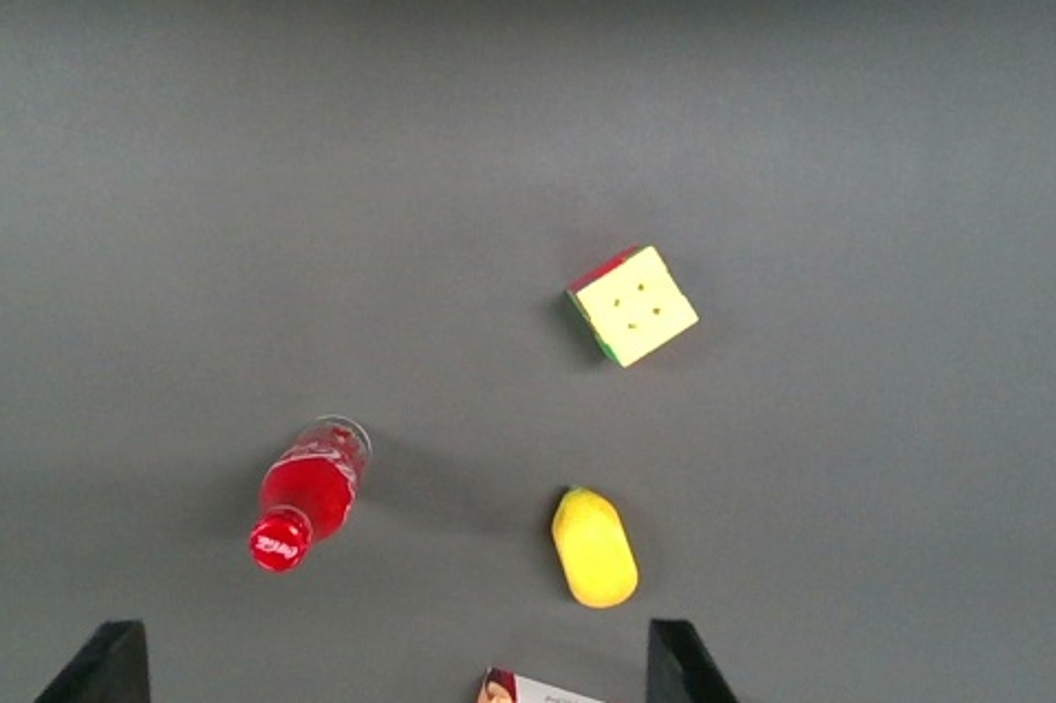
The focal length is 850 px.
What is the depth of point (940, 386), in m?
0.598
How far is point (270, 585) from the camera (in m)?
0.614
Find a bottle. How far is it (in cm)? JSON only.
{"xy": [311, 481], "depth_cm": 47.7}
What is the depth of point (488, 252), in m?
0.588
